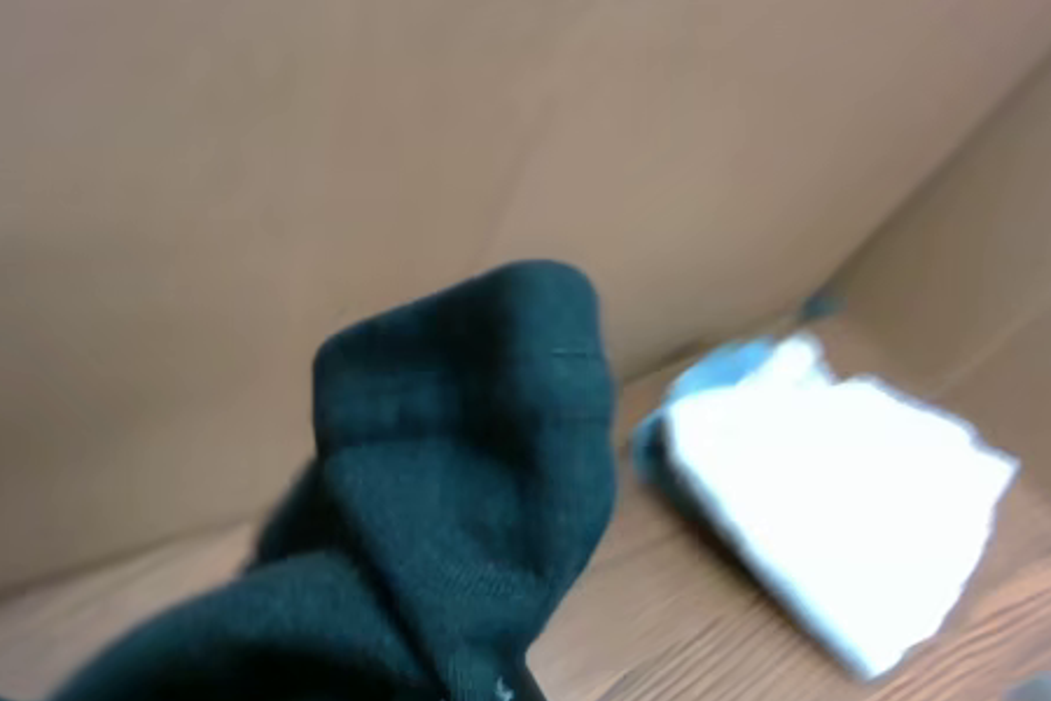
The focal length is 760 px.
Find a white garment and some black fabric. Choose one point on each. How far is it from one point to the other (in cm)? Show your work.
White garment: at (839, 477), depth ≈ 69.8 cm
Black fabric: at (358, 636), depth ≈ 9.5 cm
Difference in the image plane ≈ 35.0 cm
Depth difference = 69.8 - 9.5 = 60.3 cm
Distance = √(difference in the image plane² + depth difference²) = √(35.0² + 60.3²) = 69.7 cm
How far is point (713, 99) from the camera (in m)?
0.488
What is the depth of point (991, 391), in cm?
89.9
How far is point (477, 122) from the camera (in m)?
0.389
